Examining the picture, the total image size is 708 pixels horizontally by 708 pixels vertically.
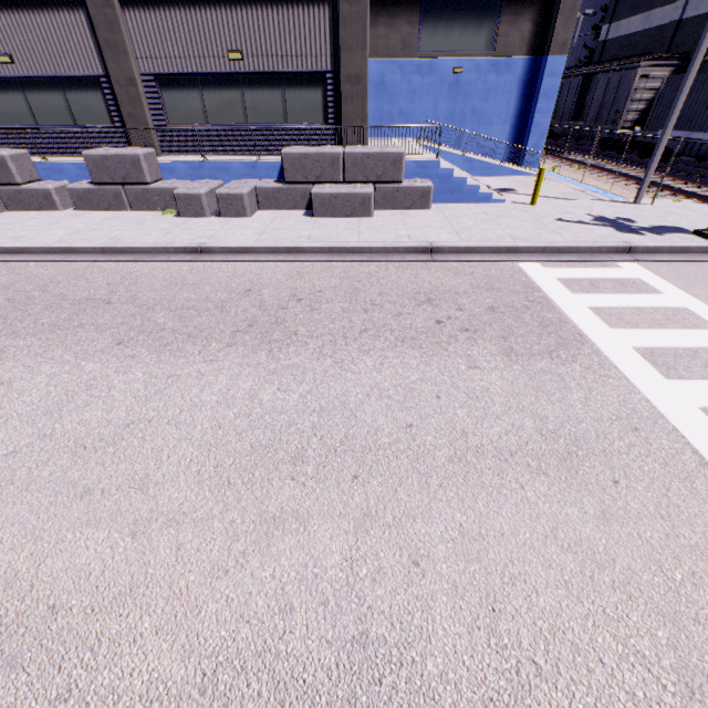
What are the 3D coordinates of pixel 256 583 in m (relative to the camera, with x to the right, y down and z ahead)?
(-0.81, 1.90, 2.93)

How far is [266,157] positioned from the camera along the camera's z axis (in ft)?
43.4

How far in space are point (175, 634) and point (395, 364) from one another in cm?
389

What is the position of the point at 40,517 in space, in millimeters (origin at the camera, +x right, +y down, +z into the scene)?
(-3037, 1580, 3428)

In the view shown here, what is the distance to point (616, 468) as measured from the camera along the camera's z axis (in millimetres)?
3822

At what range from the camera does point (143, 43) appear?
11930mm

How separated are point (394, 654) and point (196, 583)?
1.67m

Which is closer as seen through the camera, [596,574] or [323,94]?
[596,574]

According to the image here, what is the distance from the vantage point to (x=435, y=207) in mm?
12469

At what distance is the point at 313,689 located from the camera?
7.86 feet

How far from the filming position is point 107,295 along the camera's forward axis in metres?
7.45

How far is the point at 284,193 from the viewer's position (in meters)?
12.0

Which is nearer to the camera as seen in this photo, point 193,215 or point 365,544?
point 365,544

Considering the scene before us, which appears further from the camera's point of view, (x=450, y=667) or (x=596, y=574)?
(x=596, y=574)

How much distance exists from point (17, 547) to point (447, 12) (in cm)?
2456

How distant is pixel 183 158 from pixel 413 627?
15.6 metres

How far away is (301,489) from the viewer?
3.65 meters

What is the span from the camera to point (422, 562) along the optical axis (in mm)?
3055

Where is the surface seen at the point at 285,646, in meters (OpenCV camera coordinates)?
(-0.50, 2.14, 2.59)

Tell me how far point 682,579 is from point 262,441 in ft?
13.4

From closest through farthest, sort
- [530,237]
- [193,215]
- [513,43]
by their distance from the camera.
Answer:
[530,237] → [193,215] → [513,43]

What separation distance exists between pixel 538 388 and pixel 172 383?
516 centimetres

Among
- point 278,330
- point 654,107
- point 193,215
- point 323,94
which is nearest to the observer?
point 278,330
